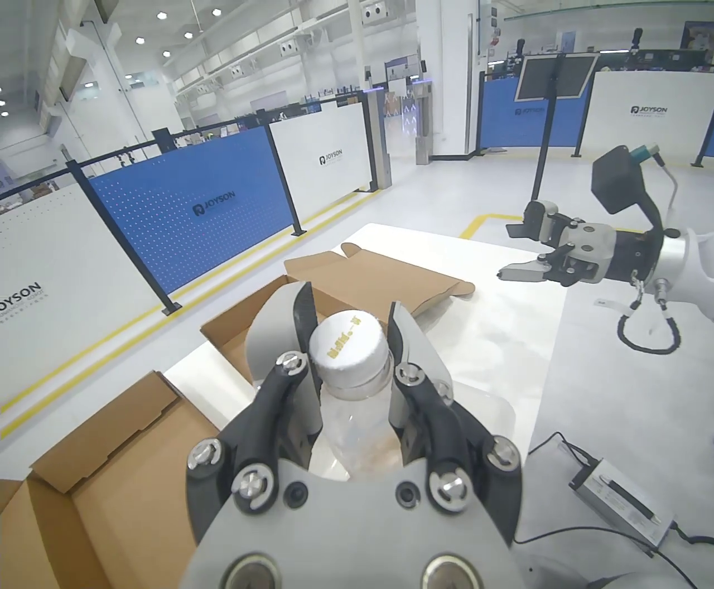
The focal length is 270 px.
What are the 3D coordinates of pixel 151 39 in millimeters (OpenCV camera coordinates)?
(-2638, -3511, 3141)

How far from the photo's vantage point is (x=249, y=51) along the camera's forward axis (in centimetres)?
381.6

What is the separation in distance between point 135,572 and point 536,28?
5.851 meters

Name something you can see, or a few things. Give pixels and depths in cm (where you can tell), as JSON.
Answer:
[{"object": "white cap", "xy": [346, 348], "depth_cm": 11.1}, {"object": "clear plastic bottle", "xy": [358, 413]}, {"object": "power brick", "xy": [614, 496], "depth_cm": 73.1}]

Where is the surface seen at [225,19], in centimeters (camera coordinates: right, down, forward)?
(-188.5, -425.3, 361.6)

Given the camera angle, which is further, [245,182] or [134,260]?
[245,182]

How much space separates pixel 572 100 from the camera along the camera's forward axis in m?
3.048

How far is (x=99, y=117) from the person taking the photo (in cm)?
282.7

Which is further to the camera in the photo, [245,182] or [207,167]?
[245,182]

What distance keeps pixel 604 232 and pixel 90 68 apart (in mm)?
4887

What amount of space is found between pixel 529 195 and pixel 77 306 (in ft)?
12.997

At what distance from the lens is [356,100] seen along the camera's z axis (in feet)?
9.697

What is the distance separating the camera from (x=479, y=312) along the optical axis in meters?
0.530

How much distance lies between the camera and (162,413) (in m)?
0.448

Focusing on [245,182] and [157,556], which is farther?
[245,182]

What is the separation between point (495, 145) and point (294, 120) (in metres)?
3.085

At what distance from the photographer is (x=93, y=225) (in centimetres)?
167.0

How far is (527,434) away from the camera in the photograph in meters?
0.347
